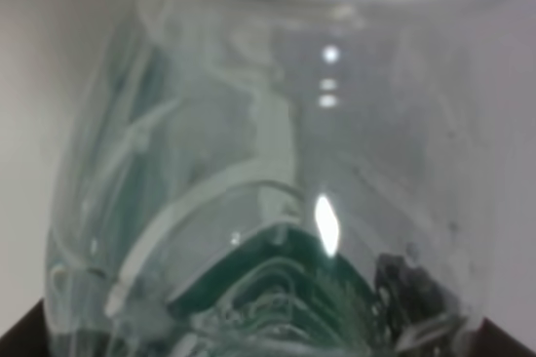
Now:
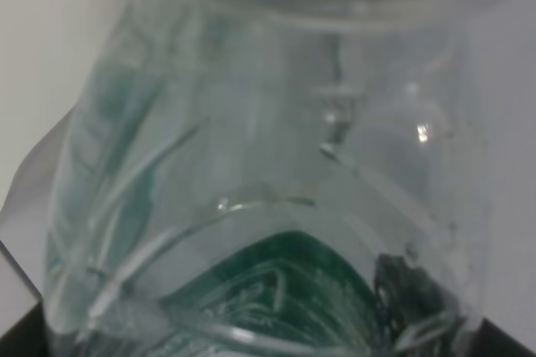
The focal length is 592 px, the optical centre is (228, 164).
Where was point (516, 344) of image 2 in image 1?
on the gripper
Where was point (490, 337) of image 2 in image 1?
on the gripper
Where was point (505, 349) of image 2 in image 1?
on the gripper
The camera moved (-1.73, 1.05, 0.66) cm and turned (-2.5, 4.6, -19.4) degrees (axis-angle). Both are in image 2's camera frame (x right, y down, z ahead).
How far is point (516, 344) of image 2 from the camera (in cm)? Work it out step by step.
In image 1: it moves with the camera, so can't triangulate
Depth by eye ≈ 8.7 cm
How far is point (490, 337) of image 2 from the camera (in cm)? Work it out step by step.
In image 1: it moves with the camera, so can't triangulate
Depth by eye ≈ 9.1 cm
